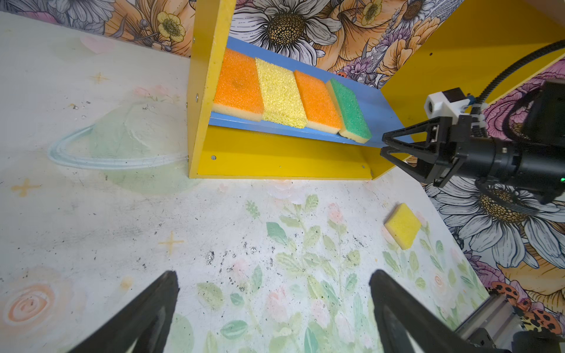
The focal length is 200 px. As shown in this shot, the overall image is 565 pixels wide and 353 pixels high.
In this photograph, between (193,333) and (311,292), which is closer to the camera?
(193,333)

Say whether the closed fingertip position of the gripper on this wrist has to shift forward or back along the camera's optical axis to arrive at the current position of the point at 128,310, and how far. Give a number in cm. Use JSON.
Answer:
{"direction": "back", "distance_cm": 2.4}

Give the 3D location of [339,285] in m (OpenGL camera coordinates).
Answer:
(0.119, -0.201, -0.368)

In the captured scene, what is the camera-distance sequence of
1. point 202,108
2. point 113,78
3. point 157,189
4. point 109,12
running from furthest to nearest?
point 109,12 → point 113,78 → point 157,189 → point 202,108

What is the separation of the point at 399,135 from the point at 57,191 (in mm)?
500

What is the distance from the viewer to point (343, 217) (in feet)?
1.509

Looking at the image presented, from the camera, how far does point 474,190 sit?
64.3 centimetres

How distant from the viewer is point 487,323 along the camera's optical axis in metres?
0.491

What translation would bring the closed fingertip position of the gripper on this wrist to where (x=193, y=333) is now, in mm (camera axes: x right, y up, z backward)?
(-102, -142, -156)

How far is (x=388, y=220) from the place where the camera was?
0.507 metres

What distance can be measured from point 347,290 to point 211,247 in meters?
0.261

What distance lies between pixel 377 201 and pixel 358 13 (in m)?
0.497

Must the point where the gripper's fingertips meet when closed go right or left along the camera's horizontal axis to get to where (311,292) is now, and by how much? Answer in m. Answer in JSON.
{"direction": "right", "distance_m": 0.062}

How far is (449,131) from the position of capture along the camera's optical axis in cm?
27.8

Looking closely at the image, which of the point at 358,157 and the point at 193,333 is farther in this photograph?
the point at 358,157

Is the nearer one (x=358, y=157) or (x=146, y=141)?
(x=146, y=141)

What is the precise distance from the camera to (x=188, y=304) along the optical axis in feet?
0.859

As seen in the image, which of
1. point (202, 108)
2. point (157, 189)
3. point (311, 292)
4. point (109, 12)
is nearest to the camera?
point (202, 108)

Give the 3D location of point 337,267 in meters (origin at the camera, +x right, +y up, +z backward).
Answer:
(0.120, -0.178, -0.386)

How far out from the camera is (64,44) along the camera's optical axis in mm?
374

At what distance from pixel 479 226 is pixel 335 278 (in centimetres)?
59.9

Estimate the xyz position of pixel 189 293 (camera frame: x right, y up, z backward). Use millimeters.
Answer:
(-116, -155, -268)

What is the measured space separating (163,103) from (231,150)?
164 millimetres

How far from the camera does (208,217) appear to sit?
12.92 inches

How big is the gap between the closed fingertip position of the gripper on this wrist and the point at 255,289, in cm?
24.5

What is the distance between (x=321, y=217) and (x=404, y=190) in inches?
14.80

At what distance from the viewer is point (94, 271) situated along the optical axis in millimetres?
238
